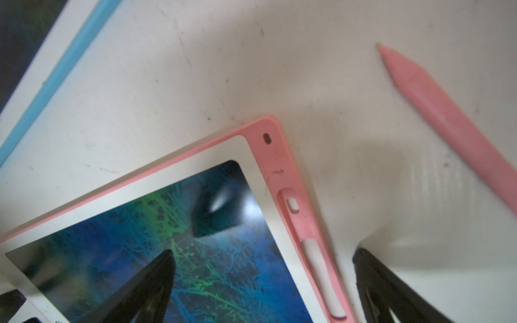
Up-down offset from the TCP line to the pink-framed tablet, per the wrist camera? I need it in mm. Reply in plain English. Moving 22 millimeters up aligns it.
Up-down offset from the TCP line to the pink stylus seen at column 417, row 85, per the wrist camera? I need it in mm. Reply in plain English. Moving 81 millimeters up aligns it.
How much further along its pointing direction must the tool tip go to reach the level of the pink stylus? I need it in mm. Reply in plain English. I'd say 9 millimeters.
